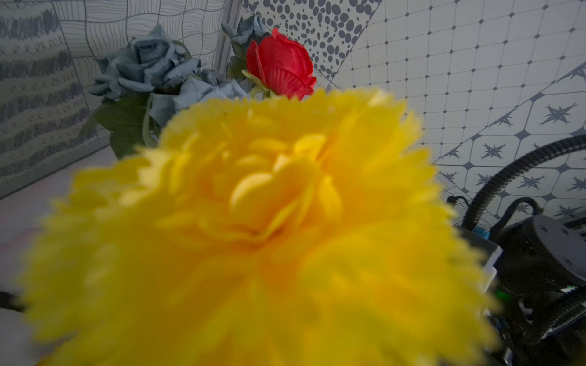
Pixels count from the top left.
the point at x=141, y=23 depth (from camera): 40.9 cm
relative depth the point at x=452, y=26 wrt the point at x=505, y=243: 20.8 cm
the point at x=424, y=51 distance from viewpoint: 44.4 cm
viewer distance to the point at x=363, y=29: 47.2 cm
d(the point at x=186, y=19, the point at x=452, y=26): 57.8 cm
